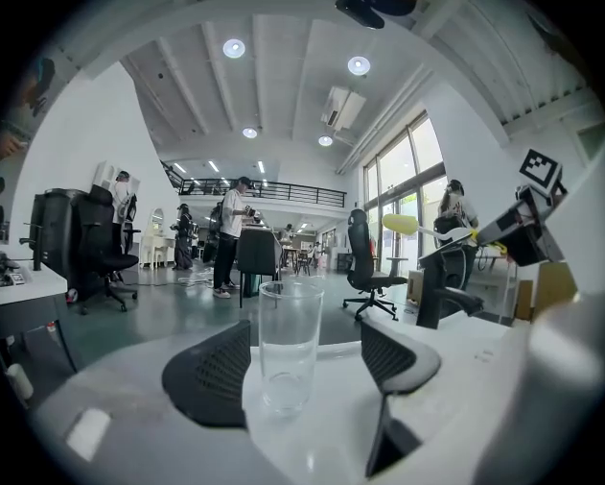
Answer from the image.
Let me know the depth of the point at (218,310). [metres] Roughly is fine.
1.24 m
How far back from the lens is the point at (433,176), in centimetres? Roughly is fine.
231 cm
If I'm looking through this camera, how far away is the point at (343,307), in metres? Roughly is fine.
1.64 m
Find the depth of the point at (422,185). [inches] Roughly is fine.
106 in
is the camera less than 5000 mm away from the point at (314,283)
Yes
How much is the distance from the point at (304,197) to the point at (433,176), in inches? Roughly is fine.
187 in
